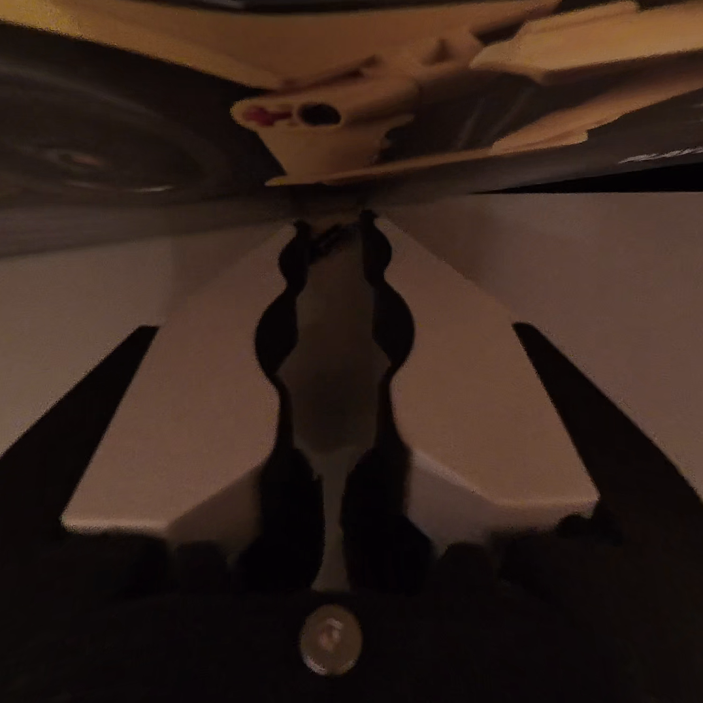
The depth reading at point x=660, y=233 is 159 mm.
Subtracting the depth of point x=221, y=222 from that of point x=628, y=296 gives 22 mm.
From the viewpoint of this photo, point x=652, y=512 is 69 mm away.
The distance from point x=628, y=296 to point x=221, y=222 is 123 mm.
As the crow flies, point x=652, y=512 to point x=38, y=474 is 78 mm.
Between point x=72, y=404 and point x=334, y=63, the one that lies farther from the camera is point x=72, y=404.
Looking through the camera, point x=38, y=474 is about 72 mm away.
